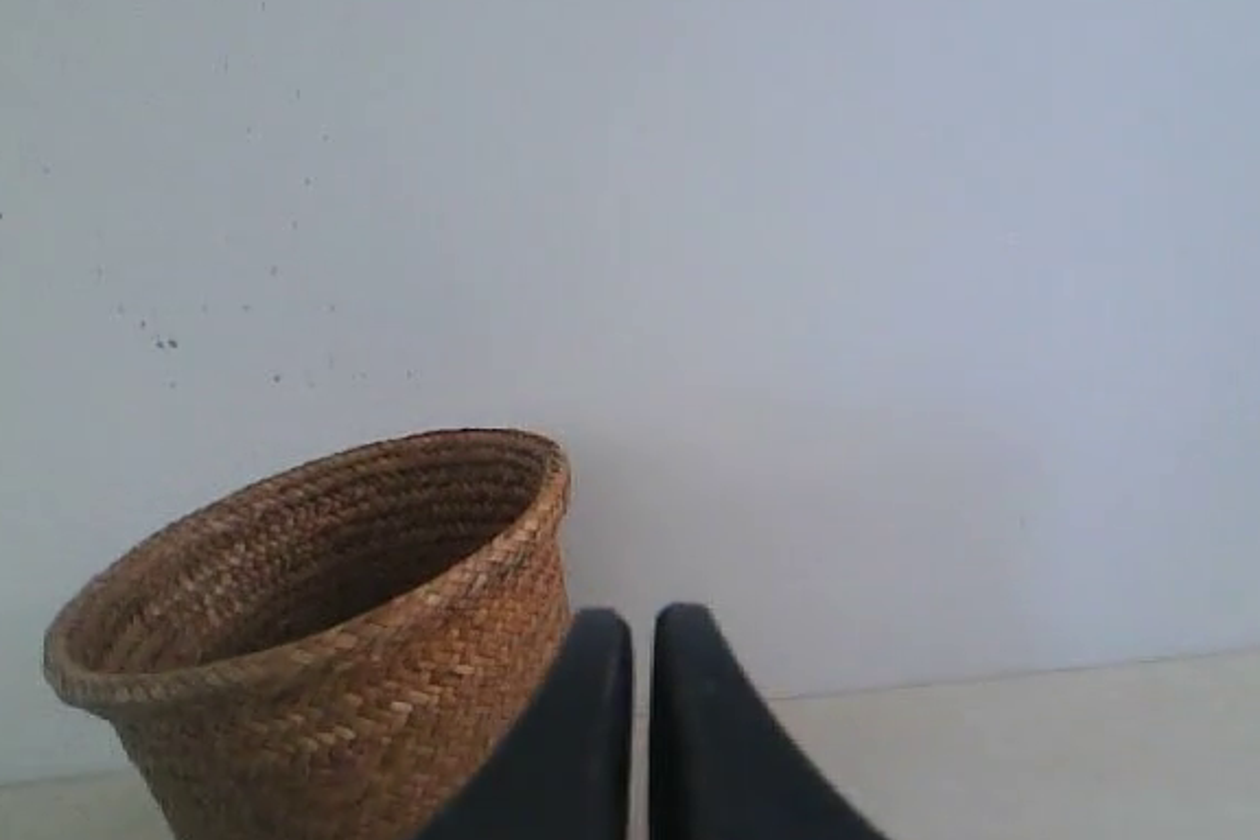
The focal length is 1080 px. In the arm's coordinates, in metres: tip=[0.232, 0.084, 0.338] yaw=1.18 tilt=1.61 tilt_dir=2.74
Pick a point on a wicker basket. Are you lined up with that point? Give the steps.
Wicker basket: at (324, 637)
Going straight down, the gripper lands: below the picture
Error right in the picture ≈ -0.168 m
Error up in the picture ≈ 0.284 m
Picture right, in the arm's axes = (cos(yaw), sin(yaw)) = (cos(1.18), sin(1.18)) = (0.381, 0.925)
Picture up, in the arm's axes = (-sin(yaw), cos(yaw)) = (-0.925, 0.381)
Move = error right × picture right + error up × picture up = -0.168 × (0.381, 0.925) + 0.284 × (-0.925, 0.381) = (-0.327, -0.047) m
Goal = tip + move = (0.232, 0.084) + (-0.327, -0.047) = (-0.095, 0.037) m
Length of the move = √((-0.327)² + (-0.047)²) = 0.330 m
Lined up (within 0.02 m)? 0.330 ≥ 0.02, so no
